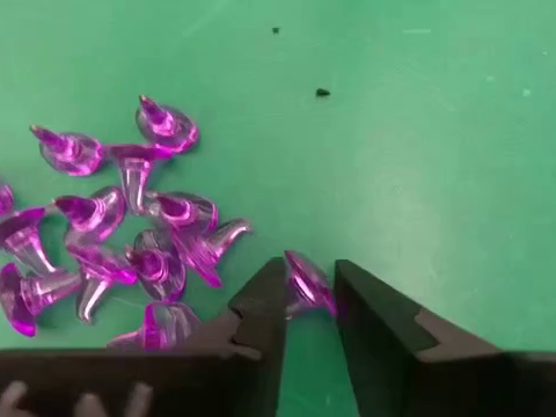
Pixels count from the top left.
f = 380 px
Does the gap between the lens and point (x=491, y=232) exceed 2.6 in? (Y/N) Y
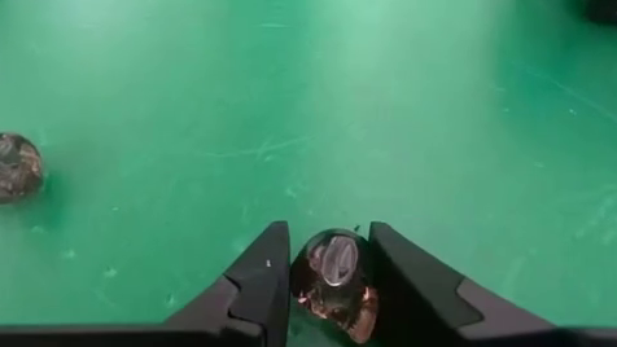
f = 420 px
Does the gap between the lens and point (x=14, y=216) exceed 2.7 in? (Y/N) Y
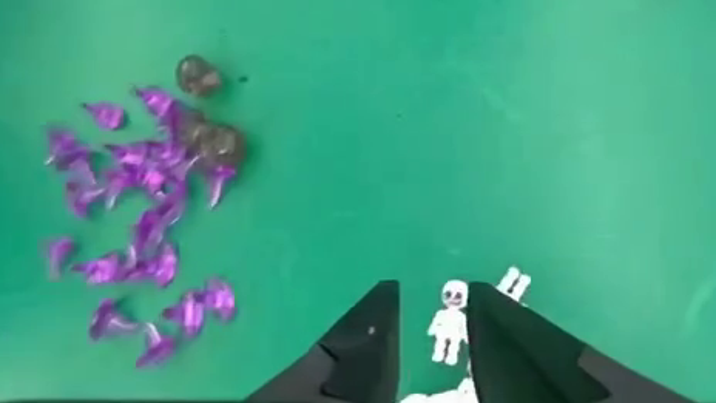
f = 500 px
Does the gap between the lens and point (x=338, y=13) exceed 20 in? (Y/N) N
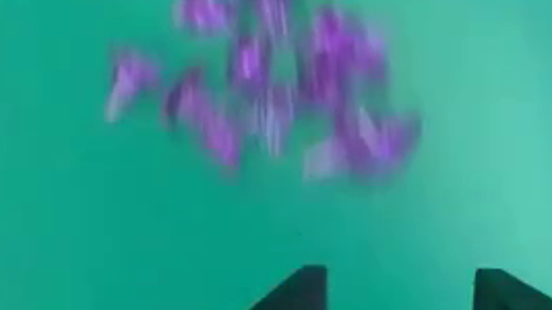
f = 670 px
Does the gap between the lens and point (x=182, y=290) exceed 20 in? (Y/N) N
